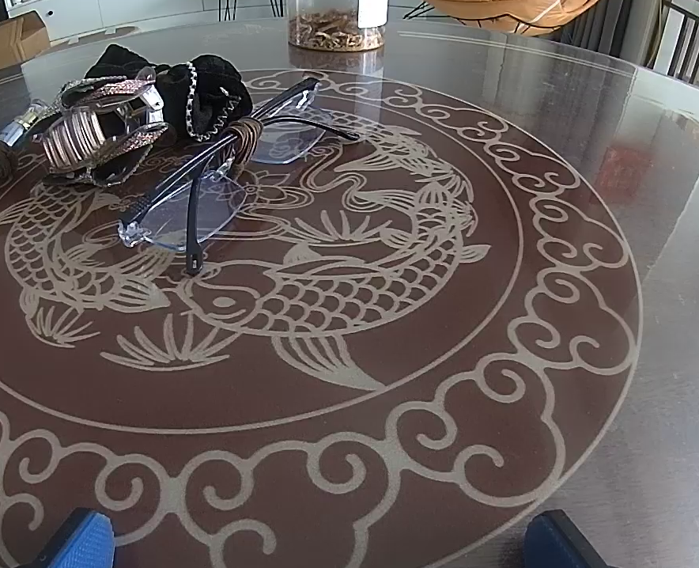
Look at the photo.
### Is it point 478,290 or point 534,429 that's closer to the camera?
1. point 534,429 2. point 478,290
1

### Is it point 634,312 or point 523,109 that's closer to the camera?
1. point 523,109 2. point 634,312
2

### Is it point 117,257 or point 496,168 that's closer to the camera?
1. point 496,168 2. point 117,257
2

### Depth reading at point 148,219?
1. 17.4 centimeters 2. 25.7 centimeters
1

### In the actual world, point 496,168 is how far from point 478,290?
1. 9.6 centimeters 2. 5.3 centimeters
1

